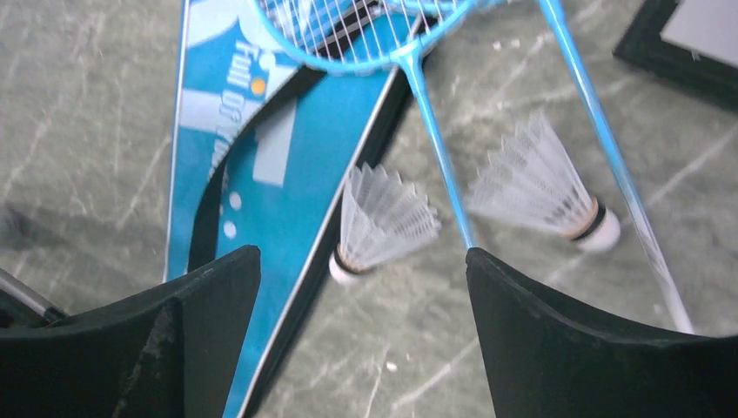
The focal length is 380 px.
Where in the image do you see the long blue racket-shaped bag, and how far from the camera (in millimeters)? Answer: (287,174), 270 mm
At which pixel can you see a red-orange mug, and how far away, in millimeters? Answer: This photo doesn't show any red-orange mug.
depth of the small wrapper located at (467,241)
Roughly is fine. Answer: I don't see a small wrapper.
